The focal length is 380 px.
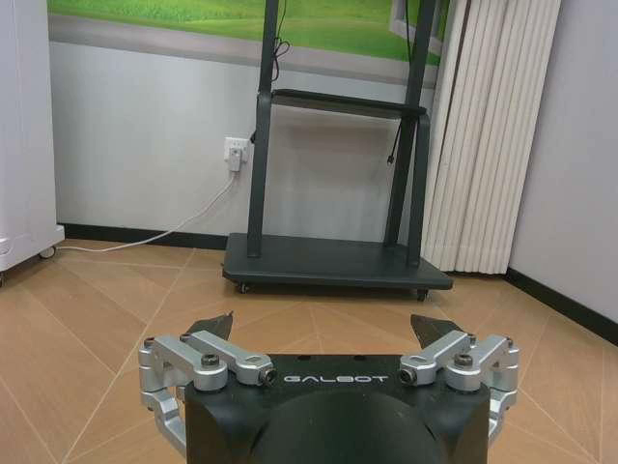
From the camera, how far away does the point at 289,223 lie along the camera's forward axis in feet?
4.869

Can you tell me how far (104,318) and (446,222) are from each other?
3.735ft

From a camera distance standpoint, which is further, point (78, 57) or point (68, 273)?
point (78, 57)

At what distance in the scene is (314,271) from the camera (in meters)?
1.102

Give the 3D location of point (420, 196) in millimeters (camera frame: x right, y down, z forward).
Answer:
(374, -125, 1221)

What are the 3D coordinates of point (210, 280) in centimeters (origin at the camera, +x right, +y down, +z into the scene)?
(-29.0, 14.0, 116.5)

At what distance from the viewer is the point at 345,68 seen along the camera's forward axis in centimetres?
136.8

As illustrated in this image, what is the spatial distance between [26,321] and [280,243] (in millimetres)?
767

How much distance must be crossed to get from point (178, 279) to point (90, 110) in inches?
27.74

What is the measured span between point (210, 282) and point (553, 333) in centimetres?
100.3

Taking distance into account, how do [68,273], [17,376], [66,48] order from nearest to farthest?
[17,376]
[68,273]
[66,48]

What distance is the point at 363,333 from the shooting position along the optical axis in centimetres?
94.1

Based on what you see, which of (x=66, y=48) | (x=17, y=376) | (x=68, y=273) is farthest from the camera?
(x=66, y=48)

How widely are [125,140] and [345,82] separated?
0.827 m

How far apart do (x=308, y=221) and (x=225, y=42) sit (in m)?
0.711

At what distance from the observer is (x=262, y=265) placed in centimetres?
109.8

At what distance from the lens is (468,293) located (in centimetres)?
130.3

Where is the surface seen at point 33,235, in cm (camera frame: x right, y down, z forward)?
(-75.1, 0.0, 103.3)

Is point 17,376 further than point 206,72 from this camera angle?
No

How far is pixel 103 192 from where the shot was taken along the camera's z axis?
1.391 meters

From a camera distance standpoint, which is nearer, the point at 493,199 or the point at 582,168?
the point at 582,168

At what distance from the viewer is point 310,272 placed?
1.090m

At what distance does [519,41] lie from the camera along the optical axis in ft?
4.145
